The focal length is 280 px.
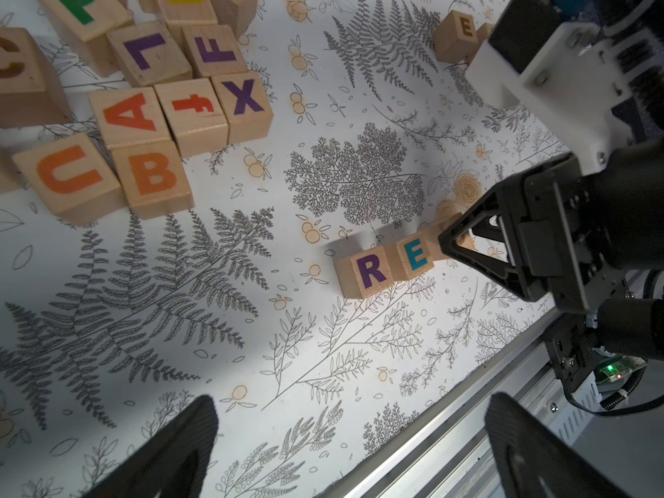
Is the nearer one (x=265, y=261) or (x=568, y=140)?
(x=568, y=140)

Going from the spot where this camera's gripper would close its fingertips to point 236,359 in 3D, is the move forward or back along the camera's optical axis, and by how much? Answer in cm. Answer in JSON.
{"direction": "forward", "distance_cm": 9.0}

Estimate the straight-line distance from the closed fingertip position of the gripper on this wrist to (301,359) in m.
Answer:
0.112

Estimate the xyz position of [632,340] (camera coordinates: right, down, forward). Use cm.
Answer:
(33.7, 9.6, 29.4)

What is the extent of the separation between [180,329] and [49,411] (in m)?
0.065

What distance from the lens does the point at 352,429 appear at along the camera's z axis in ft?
0.688

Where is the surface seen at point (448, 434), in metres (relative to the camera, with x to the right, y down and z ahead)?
(0.104, 0.153, 0.242)

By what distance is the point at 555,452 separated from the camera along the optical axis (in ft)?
0.213

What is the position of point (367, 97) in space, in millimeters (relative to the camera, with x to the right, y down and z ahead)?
(33, -130, 253)

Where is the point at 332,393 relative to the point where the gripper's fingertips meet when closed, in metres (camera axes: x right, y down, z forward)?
(-0.005, 0.050, 0.112)

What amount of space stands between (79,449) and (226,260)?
0.114 meters

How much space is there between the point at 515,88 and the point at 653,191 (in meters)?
0.075

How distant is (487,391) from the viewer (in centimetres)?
26.7

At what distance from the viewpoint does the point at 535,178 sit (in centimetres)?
12.4

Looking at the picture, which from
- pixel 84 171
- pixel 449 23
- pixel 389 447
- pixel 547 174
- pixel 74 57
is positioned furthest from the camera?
pixel 449 23

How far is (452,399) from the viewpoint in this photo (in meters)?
0.250

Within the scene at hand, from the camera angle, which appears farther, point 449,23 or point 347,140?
point 449,23

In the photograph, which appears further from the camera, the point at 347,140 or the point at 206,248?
the point at 347,140

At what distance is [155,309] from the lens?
17.2cm

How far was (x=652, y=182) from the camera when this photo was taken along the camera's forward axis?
4.34 inches

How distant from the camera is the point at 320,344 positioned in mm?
208

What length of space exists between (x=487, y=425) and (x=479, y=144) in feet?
0.965

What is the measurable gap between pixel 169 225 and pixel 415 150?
21.6 cm

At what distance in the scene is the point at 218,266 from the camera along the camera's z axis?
0.188 metres

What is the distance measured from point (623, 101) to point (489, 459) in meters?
0.282

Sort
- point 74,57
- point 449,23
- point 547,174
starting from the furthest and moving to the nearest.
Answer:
point 449,23 > point 74,57 > point 547,174

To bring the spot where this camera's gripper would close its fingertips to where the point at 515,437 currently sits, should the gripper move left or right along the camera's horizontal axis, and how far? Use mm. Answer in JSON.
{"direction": "right", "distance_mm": 46}
